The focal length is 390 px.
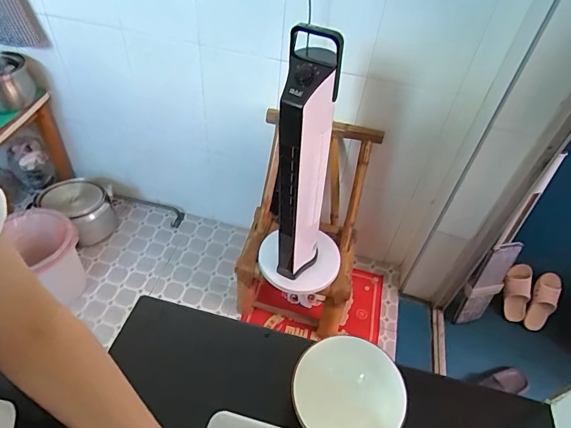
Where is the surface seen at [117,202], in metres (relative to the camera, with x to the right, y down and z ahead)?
(-0.688, -0.047, 1.612)

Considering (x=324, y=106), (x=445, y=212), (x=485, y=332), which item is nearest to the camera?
(x=324, y=106)

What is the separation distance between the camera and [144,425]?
0.37 meters

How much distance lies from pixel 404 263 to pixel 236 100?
888 millimetres

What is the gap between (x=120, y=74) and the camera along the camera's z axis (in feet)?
4.24

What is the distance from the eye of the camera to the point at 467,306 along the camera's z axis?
139.2 centimetres

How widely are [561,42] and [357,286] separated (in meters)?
0.99

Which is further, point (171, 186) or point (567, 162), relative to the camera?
point (171, 186)

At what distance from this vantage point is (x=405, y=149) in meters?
1.37

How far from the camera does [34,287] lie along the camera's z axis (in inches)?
13.49

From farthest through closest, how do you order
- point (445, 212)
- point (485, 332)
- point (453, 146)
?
point (485, 332) > point (445, 212) > point (453, 146)

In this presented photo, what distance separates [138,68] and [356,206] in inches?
32.25

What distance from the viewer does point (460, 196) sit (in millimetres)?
1315

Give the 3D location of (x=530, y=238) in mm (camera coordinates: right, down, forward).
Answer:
(864, 87, 1391)

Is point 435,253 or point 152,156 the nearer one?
point 435,253

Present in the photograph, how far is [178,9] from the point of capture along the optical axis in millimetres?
1081

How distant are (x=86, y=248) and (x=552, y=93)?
1.68m

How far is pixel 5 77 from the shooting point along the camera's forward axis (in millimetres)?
1228

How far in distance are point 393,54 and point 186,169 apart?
877 millimetres

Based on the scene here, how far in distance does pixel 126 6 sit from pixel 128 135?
490mm

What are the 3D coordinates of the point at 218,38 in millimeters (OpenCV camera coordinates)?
(-208, -548, 1228)

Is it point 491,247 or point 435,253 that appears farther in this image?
point 435,253

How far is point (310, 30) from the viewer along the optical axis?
2.383ft
